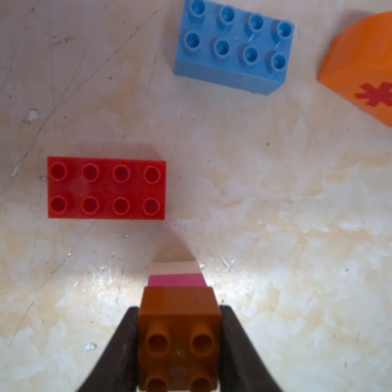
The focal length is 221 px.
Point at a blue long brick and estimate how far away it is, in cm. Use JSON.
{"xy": [232, 45], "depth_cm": 12.3}
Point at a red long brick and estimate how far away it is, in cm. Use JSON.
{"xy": [106, 188], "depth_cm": 11.9}
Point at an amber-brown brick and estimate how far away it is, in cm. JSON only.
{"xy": [180, 339], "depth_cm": 7.9}
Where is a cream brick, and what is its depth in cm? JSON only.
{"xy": [175, 268], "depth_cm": 13.4}
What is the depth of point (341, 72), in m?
0.132
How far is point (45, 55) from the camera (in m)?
0.131
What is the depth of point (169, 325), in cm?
7.9
